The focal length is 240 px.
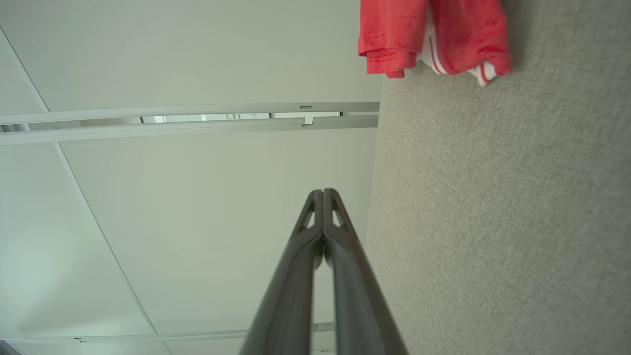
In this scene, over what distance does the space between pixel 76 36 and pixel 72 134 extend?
0.281 m

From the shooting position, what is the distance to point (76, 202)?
31.18 inches

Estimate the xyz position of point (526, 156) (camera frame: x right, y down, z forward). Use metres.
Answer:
(0.124, -0.011, 0.138)

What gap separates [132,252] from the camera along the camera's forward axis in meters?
0.901

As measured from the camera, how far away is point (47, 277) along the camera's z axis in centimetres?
91.2

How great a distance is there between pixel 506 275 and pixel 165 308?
129.3cm

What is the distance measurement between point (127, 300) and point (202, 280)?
1.173ft

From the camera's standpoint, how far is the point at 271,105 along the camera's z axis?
0.717 meters

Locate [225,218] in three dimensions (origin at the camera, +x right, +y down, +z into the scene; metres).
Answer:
(-0.318, 0.154, 0.869)

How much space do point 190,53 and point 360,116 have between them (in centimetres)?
50.5

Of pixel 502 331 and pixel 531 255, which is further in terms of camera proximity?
pixel 502 331

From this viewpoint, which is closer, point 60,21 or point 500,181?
point 500,181

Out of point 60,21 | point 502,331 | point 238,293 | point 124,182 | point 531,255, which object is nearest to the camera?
point 531,255

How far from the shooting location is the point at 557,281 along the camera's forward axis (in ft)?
0.404

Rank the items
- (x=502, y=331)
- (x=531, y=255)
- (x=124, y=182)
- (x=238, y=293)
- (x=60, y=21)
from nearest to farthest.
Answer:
(x=531, y=255) → (x=502, y=331) → (x=60, y=21) → (x=124, y=182) → (x=238, y=293)

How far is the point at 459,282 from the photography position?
20.0 cm

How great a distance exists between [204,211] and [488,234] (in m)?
0.856

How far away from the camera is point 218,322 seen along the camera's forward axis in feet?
3.630

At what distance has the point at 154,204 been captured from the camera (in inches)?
32.35

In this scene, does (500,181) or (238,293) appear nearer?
(500,181)

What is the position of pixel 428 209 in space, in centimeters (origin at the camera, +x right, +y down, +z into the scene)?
(11.5, 3.4, 24.3)

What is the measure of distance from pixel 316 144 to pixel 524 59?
0.658 meters

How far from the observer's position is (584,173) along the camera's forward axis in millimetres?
109
